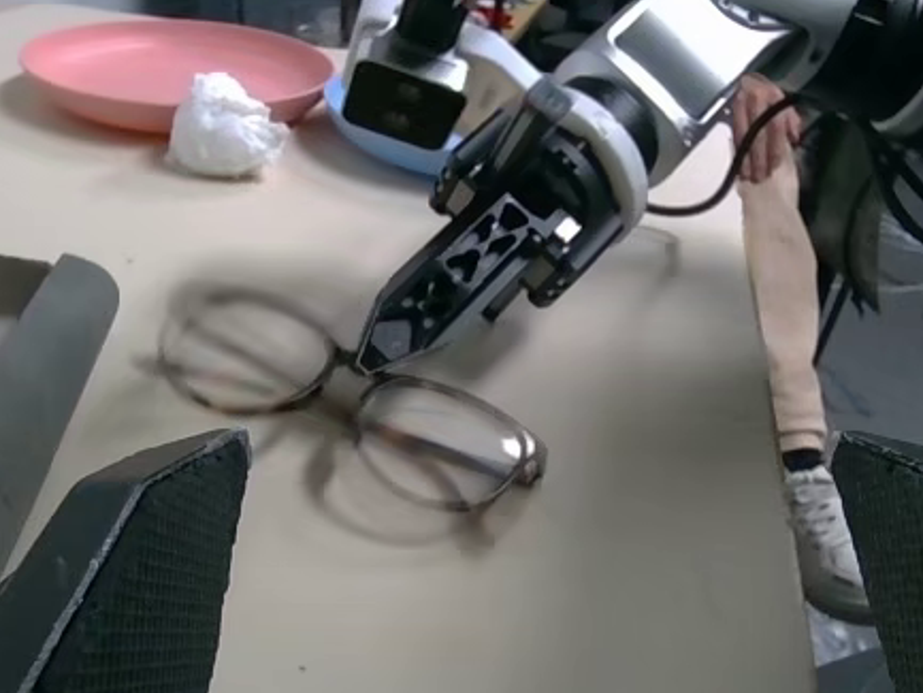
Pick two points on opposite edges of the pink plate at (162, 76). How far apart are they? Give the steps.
Physical size: about 18.8 cm
Opposite edges: (33, 76), (329, 76)
Apparent size = 329 - 33 = 296 px
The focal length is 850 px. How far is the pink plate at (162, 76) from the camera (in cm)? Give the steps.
Distance = focal length * physical size / apparent size = 850 * 18.8 / 296 = 54.0 cm
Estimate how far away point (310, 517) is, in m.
0.250
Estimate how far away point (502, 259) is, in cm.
28.3
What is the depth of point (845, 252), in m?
1.192
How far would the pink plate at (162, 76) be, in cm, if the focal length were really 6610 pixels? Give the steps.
Distance = focal length * physical size / apparent size = 6610 * 18.8 / 296 = 419.8 cm
